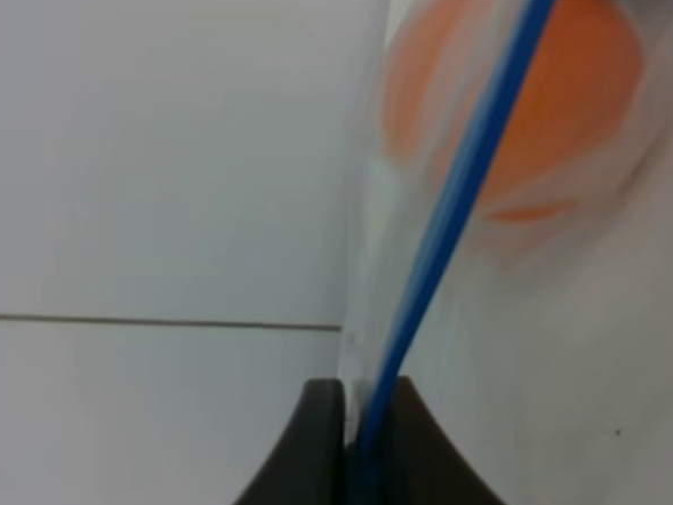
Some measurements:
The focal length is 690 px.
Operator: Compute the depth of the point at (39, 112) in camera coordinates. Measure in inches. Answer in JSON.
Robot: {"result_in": 14.8}
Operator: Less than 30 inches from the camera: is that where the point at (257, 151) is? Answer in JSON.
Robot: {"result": true}
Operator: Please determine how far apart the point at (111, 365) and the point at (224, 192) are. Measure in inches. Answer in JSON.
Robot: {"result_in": 5.0}
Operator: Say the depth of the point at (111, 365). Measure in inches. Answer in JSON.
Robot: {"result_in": 16.7}
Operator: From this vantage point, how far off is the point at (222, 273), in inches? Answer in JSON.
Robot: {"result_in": 16.7}
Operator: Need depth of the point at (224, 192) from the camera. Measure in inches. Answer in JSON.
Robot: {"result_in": 16.1}
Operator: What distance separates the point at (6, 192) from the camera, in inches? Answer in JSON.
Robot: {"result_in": 15.2}
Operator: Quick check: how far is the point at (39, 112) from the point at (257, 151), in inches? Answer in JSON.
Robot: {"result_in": 4.6}
